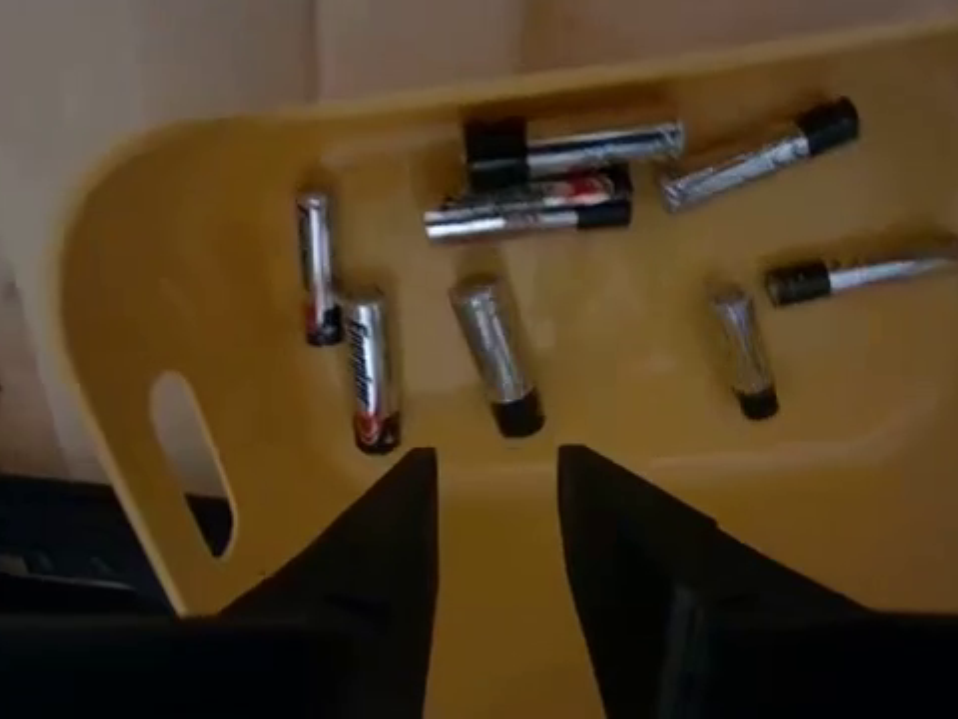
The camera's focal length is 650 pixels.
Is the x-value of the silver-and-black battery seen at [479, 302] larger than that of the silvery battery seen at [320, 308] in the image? Yes
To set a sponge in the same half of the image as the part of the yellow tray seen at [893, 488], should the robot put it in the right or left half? Right
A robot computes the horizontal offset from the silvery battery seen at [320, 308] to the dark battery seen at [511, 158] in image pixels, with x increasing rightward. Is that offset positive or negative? Positive
